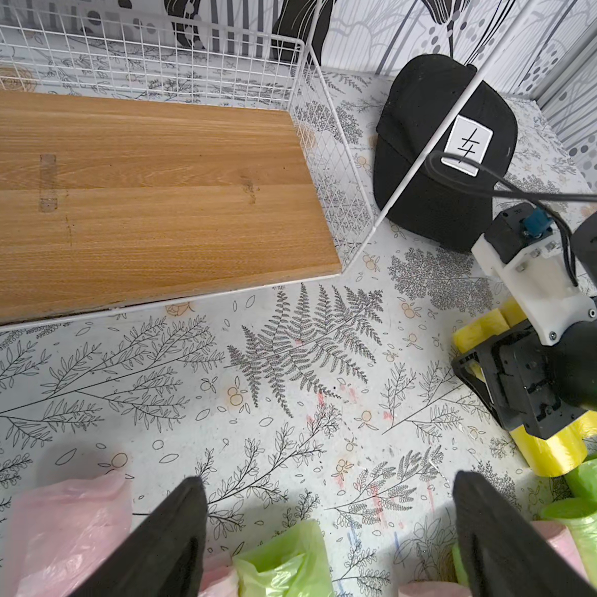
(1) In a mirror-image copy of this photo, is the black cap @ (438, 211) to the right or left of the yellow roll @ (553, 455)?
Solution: Right
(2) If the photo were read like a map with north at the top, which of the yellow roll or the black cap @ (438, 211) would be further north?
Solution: The black cap
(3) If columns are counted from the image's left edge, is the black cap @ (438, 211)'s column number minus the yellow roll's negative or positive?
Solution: Negative
